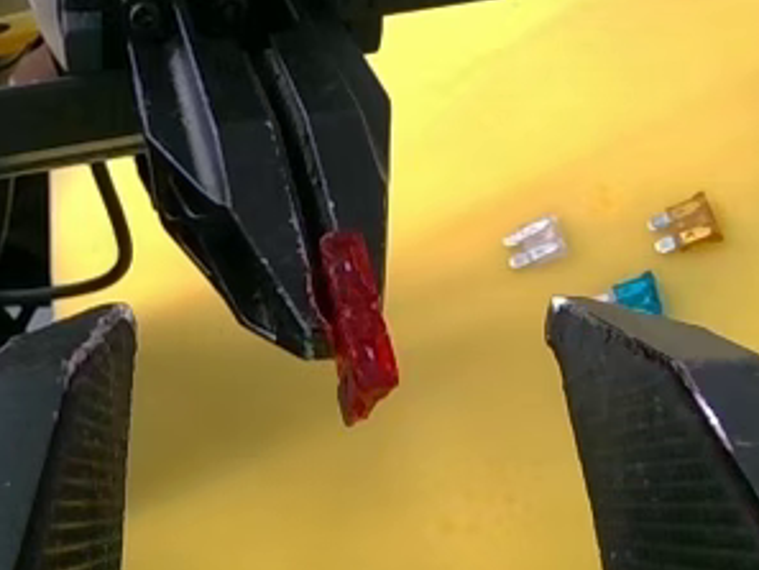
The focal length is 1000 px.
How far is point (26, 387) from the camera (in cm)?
7.6
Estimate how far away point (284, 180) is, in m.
0.134
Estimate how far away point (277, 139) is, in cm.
14.0
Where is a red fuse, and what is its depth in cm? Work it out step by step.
Pixel: (351, 325)
Opposite edges: (334, 231), (374, 408)
Apparent size = sqrt((374 - 334)**2 + (408 - 231)**2) = 181 px
True size ~ 2.2 cm
Distance from the camera = focal length * true size / apparent size = 1000 * 2.2 / 181 = 12.2 cm
